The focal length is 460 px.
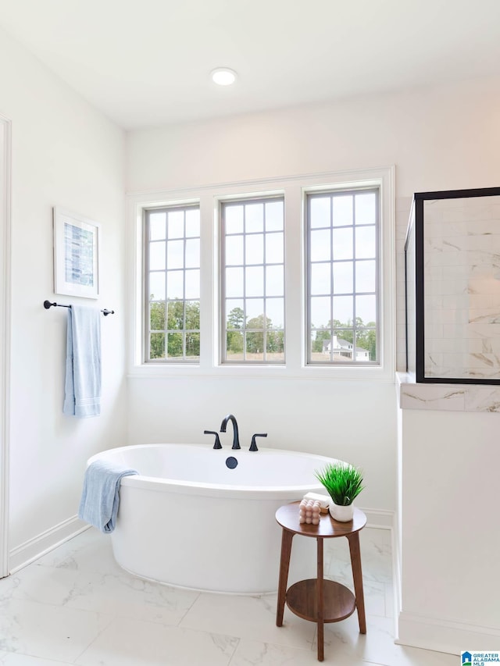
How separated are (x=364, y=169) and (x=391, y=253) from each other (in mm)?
589

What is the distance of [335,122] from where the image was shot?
10.1 ft

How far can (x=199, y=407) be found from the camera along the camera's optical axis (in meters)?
3.33

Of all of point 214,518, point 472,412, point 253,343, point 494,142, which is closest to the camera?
point 472,412

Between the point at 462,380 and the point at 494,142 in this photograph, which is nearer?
the point at 462,380

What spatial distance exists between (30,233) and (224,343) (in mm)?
1495

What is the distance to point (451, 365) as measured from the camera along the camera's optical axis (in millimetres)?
1892

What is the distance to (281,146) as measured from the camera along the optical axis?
318 centimetres

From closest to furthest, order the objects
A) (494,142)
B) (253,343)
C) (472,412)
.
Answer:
1. (472,412)
2. (494,142)
3. (253,343)

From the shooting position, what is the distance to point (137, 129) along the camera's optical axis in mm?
3479

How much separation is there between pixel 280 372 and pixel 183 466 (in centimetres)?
92

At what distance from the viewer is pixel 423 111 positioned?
2.91 meters

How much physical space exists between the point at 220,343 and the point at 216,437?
0.74m

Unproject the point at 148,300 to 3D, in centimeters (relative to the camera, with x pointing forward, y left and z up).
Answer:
(363, 80, 25)

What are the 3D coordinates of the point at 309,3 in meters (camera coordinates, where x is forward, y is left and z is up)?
(2.19, -0.29, 1.58)

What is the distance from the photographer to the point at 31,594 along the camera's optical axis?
7.23 ft

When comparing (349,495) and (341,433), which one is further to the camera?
(341,433)

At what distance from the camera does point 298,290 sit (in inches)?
124

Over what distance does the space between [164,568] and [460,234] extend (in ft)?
6.87

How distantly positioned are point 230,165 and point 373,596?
110 inches

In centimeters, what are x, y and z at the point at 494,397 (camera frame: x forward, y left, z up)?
(179, -96, -25)

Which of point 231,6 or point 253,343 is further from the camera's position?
point 253,343

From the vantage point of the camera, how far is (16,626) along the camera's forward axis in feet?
6.42
